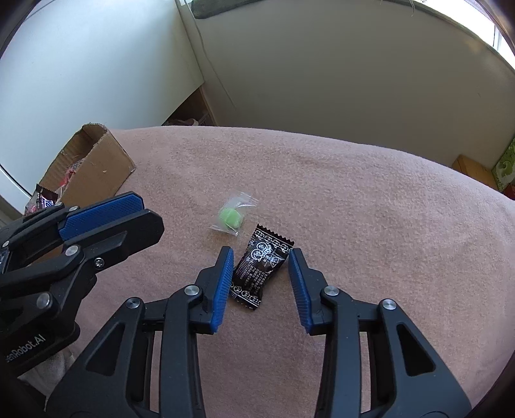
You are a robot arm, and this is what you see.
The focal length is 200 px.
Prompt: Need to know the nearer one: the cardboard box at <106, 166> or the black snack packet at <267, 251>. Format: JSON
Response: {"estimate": "black snack packet"}

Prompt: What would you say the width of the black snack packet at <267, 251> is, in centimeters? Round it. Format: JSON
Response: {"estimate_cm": 2}

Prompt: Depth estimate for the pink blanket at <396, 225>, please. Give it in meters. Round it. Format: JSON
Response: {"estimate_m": 0.12}

